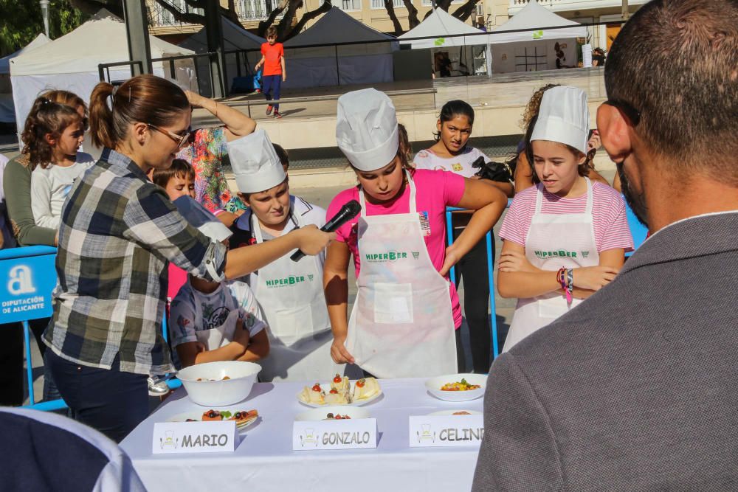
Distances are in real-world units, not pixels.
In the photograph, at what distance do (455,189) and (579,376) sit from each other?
94.6 inches

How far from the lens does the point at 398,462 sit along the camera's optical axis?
7.48ft

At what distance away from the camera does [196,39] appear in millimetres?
27422

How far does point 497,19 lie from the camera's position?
150ft

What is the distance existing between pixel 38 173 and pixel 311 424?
9.02 ft

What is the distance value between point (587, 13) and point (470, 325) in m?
47.0

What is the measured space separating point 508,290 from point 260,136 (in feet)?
4.07

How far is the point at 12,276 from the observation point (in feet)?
12.6

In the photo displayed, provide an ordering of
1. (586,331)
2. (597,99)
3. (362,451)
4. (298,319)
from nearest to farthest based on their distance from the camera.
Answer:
(586,331), (362,451), (298,319), (597,99)

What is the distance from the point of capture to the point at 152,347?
2562 mm

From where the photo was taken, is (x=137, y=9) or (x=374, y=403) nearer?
(x=374, y=403)

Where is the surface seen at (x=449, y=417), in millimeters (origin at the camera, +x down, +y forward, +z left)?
(519, 2348, -242)

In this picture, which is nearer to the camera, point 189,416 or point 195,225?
point 189,416

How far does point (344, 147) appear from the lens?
10.1 feet

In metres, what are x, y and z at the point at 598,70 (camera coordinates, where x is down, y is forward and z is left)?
(-3.20, 14.17, -4.19)

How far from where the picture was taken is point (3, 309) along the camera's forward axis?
3.86 meters

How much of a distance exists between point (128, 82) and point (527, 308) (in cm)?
169

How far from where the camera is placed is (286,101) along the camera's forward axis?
43.9 ft

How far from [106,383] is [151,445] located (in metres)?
0.26

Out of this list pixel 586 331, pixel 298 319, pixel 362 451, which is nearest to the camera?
pixel 586 331

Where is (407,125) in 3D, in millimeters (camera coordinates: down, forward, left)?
(-2022, 13070, -651)

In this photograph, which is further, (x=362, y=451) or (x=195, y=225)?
(x=195, y=225)

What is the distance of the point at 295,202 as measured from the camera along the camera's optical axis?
371 cm
